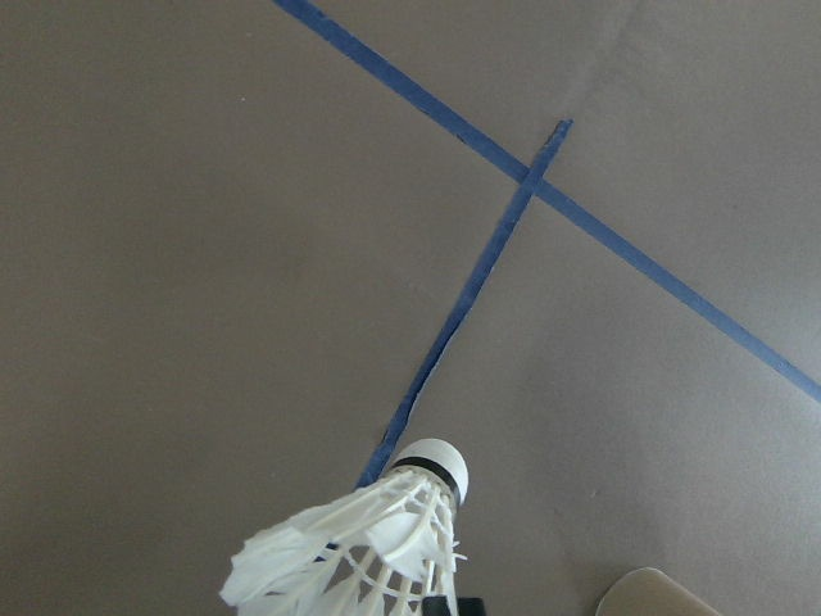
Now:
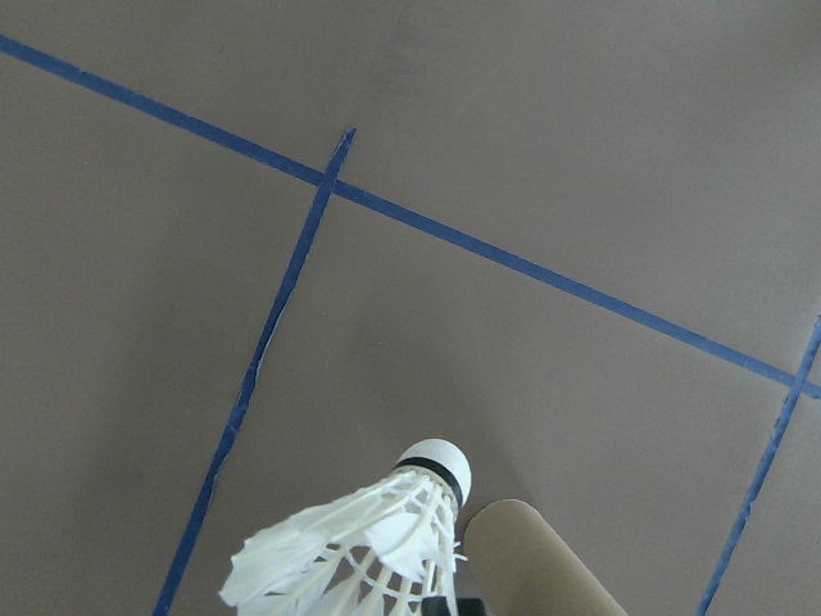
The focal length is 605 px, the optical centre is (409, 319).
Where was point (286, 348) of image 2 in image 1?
[449, 380]
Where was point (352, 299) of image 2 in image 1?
[532, 328]
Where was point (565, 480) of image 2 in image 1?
[700, 551]
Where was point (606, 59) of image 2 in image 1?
out of view
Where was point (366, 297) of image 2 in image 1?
[547, 327]
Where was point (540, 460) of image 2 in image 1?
[683, 528]
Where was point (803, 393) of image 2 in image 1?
out of view
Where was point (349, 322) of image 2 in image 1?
[524, 356]
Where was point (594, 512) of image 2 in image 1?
[719, 585]
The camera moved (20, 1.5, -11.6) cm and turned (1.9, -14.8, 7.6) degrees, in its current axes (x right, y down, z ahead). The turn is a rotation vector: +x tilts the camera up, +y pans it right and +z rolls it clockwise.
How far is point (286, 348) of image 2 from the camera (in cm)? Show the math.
Same point in image 1: (449, 380)
Lens distortion: small
With the camera's turn undone = (449, 380) rotated by (-1.9, 14.8, -7.6) degrees = (622, 387)
Disparity in x = 622 − 286 = 336 px
Pixels from centre = 622 − 409 = 213 px
Depth = (focal length × move right − pixels from centre × move ahead) ÷ disparity = (605 × 20 − 213 × (-11.6)) ÷ 336 = (12100 − (-2470.8)) ÷ 336 = 14570.8 ÷ 336 = 43.4 cm
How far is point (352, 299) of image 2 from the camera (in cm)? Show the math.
Same point in image 1: (532, 328)
Lens distortion: small
With the camera's turn undone = (532, 328) rotated by (-1.9, 14.8, -7.6) degrees = (709, 321)
Disparity in x = 709 − 352 = 357 px
Pixels from centre = 709 − 409 = 300 px
Depth = (focal length × move right − pixels from centre × move ahead) ÷ disparity = (605 × 20 − 300 × (-11.6)) ÷ 357 = (12100 − (-3480)) ÷ 357 = 15580 ÷ 357 = 43.6 cm
